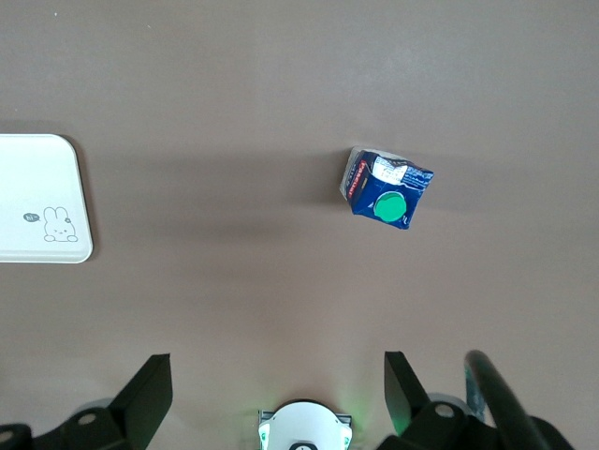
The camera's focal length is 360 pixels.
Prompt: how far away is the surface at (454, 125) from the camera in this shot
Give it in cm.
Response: 54.5 centimeters

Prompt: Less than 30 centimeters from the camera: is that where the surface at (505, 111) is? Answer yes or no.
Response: No

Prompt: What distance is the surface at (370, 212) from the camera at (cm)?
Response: 39.1 centimeters

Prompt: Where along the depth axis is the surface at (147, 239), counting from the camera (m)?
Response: 0.622 meters

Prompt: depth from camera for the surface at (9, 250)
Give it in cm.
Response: 63.3 centimeters

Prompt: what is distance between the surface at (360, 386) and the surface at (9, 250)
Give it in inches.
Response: 27.1 inches

